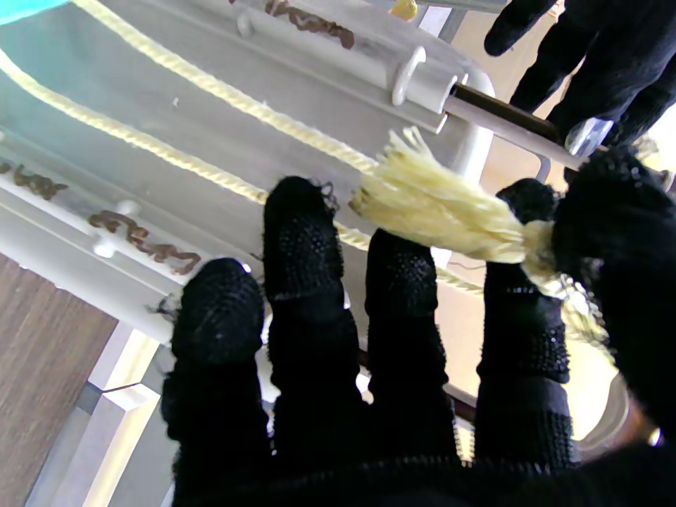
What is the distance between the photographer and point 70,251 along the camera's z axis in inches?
6.98

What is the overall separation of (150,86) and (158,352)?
377 millimetres

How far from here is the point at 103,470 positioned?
0.451 m

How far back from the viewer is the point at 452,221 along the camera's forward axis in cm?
8.9

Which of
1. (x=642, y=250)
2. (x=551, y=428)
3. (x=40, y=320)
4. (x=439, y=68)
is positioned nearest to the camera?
(x=642, y=250)

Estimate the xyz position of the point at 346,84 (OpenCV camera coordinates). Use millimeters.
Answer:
(4, -70, 162)

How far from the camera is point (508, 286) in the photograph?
10.3cm

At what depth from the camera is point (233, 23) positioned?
17.3 centimetres

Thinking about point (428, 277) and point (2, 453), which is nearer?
point (428, 277)

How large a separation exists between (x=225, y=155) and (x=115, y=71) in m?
0.066

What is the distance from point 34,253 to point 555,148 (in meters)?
0.229

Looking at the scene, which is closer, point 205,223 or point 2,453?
point 205,223

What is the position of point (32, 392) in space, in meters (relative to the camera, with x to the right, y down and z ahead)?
(-0.303, 0.139, 0.411)

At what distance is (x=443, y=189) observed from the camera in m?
0.088

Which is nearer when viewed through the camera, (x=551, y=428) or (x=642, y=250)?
(x=642, y=250)

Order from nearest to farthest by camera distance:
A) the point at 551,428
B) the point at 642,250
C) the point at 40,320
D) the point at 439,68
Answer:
the point at 642,250 → the point at 551,428 → the point at 439,68 → the point at 40,320

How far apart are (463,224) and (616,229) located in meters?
0.032

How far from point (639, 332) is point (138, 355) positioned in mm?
509

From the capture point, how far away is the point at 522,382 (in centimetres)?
9.8

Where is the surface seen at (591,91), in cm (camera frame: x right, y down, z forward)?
(9.3, -5.9, 13.2)

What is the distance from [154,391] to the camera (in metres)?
0.462

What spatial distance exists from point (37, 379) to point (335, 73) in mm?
437

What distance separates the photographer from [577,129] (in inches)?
5.54
